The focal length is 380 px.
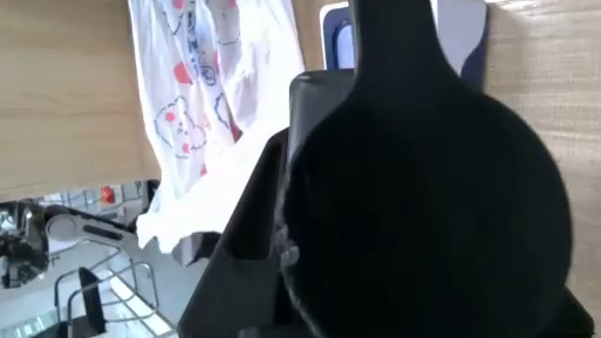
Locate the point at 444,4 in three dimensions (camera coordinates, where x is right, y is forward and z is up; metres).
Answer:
(0.087, 0.223, 0.099)

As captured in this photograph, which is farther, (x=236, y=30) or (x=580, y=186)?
(x=236, y=30)

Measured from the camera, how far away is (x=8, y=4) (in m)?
0.597

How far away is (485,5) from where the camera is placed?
0.808 feet

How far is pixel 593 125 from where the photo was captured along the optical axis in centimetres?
21.6

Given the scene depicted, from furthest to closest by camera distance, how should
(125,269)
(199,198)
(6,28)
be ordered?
(125,269)
(6,28)
(199,198)

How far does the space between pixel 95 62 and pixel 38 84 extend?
3.79 inches

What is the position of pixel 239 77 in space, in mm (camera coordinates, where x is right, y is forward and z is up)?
(-69, 442, 105)

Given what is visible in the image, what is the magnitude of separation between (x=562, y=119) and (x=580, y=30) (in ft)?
0.172

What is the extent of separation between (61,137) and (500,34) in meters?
0.701

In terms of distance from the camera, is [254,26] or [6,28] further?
[6,28]

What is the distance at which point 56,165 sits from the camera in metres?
0.688

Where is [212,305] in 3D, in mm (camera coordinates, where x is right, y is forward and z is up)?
(-16, 73, -25)

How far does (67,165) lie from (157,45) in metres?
0.384

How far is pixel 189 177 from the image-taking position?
1.495ft

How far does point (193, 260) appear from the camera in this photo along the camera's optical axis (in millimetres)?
1968

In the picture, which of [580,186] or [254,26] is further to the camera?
[254,26]

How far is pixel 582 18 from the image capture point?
21.2 centimetres

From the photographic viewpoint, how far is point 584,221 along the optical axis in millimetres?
227

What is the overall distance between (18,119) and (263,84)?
0.464m

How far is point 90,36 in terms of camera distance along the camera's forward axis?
678 millimetres

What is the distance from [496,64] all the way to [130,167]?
70.2 centimetres

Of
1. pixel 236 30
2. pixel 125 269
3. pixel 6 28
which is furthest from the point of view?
pixel 125 269
